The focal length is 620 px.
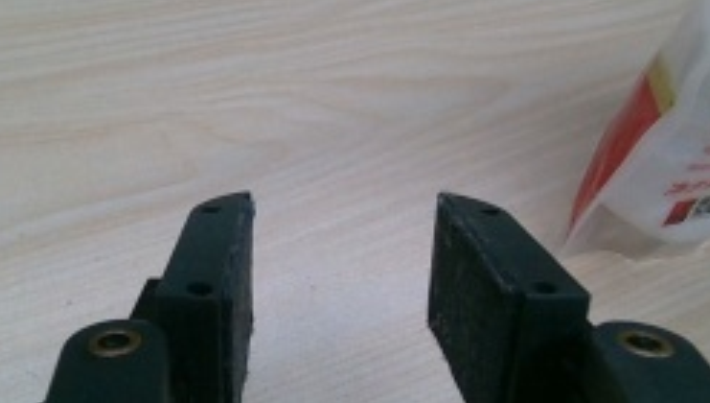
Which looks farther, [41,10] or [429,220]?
[41,10]

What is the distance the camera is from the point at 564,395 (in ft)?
0.28

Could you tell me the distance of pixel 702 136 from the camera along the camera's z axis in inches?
6.10

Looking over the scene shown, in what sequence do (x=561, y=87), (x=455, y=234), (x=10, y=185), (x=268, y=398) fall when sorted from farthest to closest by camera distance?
(x=561, y=87) > (x=10, y=185) > (x=268, y=398) > (x=455, y=234)

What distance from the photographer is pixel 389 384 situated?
0.512 feet

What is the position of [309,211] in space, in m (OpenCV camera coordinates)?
(-0.014, 0.003, 0.186)

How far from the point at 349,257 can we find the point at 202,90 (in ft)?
0.26

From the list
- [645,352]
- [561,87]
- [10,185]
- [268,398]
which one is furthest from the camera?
[561,87]

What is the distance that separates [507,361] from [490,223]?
2.5cm

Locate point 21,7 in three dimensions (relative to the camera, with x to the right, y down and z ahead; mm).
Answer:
(-121, -70, 220)

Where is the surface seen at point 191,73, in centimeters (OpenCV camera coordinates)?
(-5.7, -4.4, 21.4)

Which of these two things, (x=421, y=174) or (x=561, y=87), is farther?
(x=561, y=87)

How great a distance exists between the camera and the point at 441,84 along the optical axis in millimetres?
235

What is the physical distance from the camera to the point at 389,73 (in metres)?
0.23

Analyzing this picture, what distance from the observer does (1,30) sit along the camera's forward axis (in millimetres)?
210

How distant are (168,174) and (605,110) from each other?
0.531 feet

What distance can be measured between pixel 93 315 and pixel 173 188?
46mm

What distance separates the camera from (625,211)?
17.8 centimetres

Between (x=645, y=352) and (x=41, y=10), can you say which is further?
(x=41, y=10)

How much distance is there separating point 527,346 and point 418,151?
13.4 cm

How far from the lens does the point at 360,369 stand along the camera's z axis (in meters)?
0.16

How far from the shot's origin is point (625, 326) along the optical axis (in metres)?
0.08

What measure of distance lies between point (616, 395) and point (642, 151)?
10.7cm
